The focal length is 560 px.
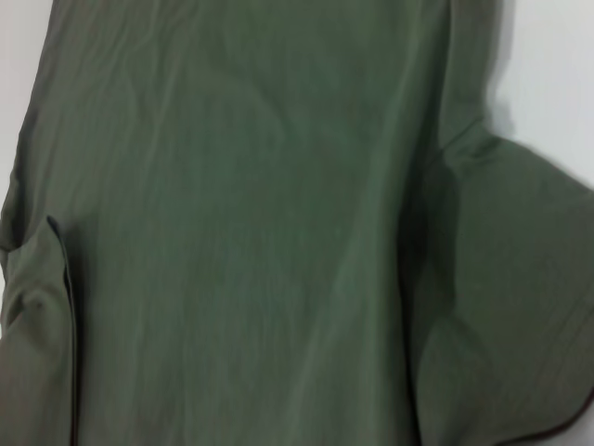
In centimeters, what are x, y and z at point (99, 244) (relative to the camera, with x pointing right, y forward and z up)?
(-15.7, 43.9, -1.6)

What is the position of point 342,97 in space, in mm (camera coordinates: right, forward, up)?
(22, 308, 70)

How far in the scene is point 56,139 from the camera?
1.785 ft

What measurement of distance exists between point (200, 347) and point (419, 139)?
0.172 metres

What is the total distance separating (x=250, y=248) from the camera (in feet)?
1.065

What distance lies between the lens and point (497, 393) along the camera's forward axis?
0.214 m

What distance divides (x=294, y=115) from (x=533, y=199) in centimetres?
15.2

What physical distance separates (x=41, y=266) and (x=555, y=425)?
0.404m

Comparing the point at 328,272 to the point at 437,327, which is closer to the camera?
the point at 437,327

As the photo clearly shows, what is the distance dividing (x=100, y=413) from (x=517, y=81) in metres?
0.324

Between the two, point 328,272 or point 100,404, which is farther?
point 100,404

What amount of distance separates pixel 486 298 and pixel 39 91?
0.549 meters

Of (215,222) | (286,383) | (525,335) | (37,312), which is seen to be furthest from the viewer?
(37,312)

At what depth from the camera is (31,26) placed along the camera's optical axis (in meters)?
0.687

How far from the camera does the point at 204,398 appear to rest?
1.039ft

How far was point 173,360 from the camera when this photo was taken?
34.4 cm

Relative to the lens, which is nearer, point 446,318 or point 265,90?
point 446,318

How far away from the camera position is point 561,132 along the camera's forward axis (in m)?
0.226

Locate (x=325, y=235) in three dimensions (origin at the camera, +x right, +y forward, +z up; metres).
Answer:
(0.012, 0.289, -0.006)

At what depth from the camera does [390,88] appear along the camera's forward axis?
287mm

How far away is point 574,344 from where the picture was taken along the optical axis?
0.201m

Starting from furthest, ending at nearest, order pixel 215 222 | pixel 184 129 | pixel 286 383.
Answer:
pixel 184 129, pixel 215 222, pixel 286 383

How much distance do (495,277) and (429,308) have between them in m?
0.031
